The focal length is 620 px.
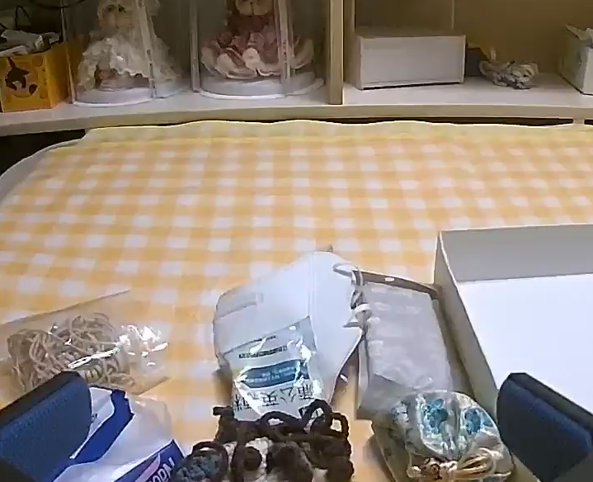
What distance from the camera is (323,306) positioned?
1.462 feet

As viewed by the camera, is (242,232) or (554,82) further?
(554,82)

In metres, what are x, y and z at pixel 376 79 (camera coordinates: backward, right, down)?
(-0.883, 0.118, -0.237)

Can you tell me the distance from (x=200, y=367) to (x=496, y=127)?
0.555 meters

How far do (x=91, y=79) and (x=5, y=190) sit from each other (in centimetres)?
27.9

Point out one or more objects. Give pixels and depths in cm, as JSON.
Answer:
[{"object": "packaged face mask", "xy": [288, 334], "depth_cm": 41.8}, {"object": "crocheted pouch", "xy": [259, 474], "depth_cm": 30.1}, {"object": "tissue pack", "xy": [123, 458], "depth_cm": 29.6}, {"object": "floral drawstring pouch", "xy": [449, 446], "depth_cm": 31.1}]

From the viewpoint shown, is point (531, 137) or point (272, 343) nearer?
point (272, 343)

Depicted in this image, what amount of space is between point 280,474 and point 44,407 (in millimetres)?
206

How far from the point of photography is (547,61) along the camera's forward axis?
1.021 m

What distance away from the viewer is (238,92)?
86.6 cm

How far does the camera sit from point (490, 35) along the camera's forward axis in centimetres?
99.9

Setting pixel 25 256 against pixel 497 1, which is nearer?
pixel 25 256

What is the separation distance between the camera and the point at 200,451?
30.3 centimetres

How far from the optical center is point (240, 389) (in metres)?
0.386

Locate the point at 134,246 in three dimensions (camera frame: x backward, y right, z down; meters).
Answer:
(-0.558, -0.149, 0.005)

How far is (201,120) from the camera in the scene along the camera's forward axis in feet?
2.719

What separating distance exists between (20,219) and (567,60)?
883 mm

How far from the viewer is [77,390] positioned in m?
0.128
